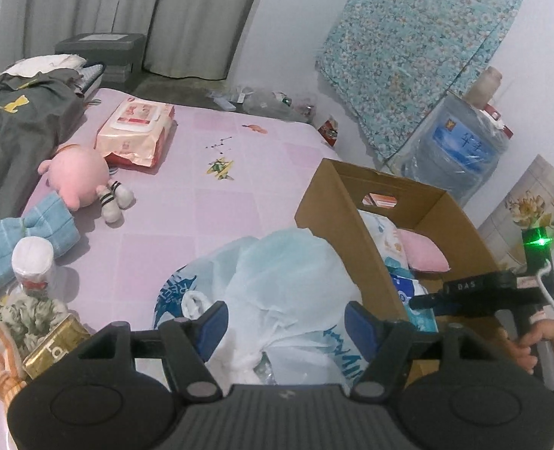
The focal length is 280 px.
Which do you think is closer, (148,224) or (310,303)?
(310,303)

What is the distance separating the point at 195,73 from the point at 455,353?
2430mm

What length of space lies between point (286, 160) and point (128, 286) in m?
0.393

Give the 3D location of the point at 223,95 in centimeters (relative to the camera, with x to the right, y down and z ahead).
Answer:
(-40.0, -95.1, 190.5)

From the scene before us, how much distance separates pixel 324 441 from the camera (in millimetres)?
41

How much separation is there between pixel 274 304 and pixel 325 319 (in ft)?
0.142

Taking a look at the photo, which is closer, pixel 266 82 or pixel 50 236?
pixel 50 236

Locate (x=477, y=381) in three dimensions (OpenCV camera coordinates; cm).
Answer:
(5.0, 3.9, 5.0)

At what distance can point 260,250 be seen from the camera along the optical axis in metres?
0.245

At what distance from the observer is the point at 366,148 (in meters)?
1.440

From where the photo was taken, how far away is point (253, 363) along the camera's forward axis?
0.183 m

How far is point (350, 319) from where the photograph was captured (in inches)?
4.80

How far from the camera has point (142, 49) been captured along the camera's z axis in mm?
1478

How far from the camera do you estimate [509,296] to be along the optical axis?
0.742 feet

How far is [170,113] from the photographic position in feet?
1.572

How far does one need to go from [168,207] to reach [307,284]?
9.52 inches

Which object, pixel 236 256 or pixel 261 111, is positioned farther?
pixel 261 111
